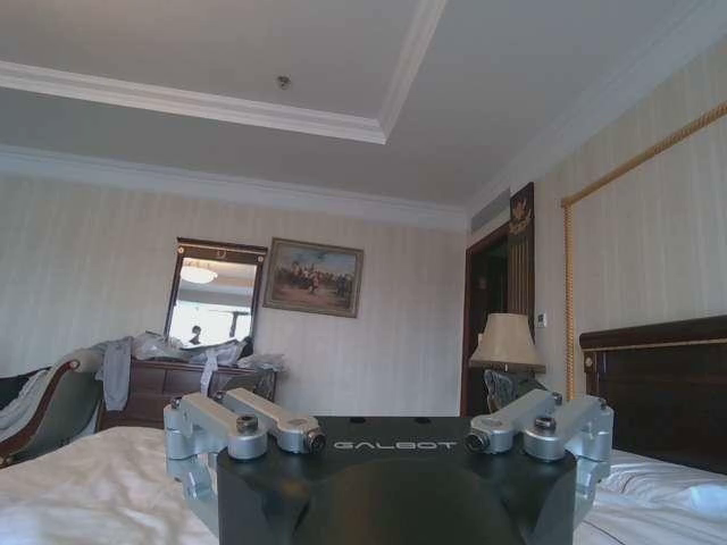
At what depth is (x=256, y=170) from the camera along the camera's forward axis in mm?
3741

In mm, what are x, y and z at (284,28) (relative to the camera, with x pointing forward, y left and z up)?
(2314, 387, 1301)

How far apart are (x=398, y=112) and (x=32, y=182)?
3.128 meters

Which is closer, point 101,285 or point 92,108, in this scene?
point 92,108

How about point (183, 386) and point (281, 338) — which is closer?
point (183, 386)

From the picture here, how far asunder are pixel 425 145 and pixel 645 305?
1.795 meters

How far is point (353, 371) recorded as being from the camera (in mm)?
3770

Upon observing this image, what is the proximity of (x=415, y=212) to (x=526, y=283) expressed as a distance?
1.489m

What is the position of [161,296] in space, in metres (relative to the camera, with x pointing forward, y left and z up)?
(3.654, 1.620, -0.169)

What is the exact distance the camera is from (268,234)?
389.6 centimetres

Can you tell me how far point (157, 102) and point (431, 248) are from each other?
2488 mm

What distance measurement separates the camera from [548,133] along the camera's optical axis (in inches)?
110.30

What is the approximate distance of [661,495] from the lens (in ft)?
3.992

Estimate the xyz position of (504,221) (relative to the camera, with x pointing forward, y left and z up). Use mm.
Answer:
(3413, -1127, 420)

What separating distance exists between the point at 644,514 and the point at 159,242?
3.726m

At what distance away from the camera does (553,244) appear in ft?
8.798

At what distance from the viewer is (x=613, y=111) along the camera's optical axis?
2258mm

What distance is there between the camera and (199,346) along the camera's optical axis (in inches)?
127.78

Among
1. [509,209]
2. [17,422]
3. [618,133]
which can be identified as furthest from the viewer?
[509,209]

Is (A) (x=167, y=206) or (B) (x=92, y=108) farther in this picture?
(A) (x=167, y=206)

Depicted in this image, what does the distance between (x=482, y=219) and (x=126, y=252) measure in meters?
3.021

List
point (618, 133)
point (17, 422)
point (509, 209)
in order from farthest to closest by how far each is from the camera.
point (509, 209) → point (17, 422) → point (618, 133)

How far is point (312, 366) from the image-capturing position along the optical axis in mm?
3728
